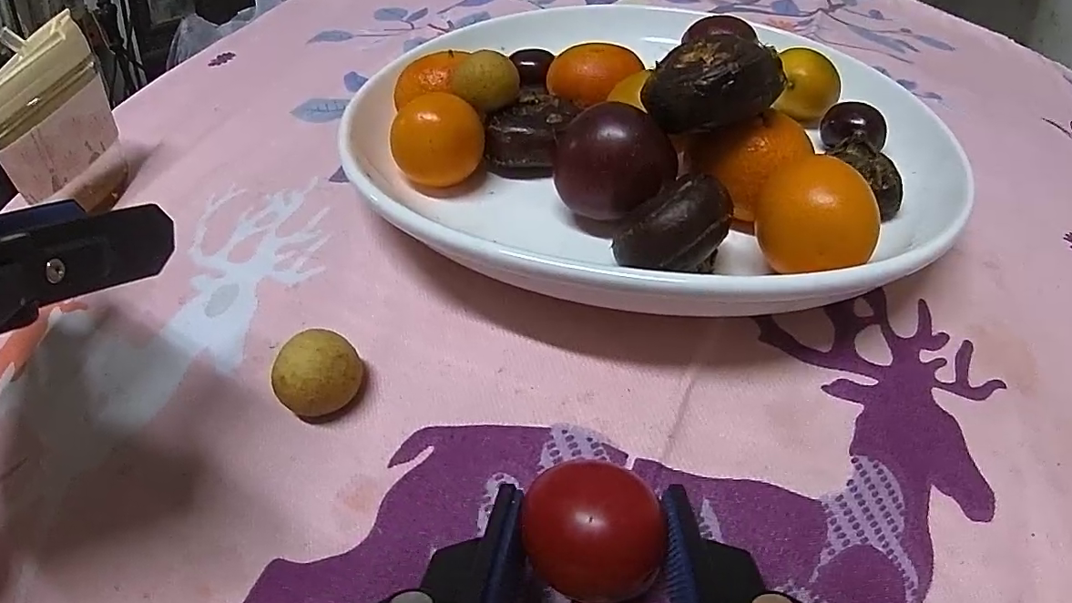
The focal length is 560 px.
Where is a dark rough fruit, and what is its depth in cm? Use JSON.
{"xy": [678, 230], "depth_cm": 14.0}
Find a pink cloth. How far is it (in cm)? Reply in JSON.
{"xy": [1053, 453], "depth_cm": 13.3}
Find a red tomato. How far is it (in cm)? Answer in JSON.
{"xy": [592, 526], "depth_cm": 10.5}
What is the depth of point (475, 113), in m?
0.185
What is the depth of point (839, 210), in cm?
13.6
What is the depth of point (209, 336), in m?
0.166
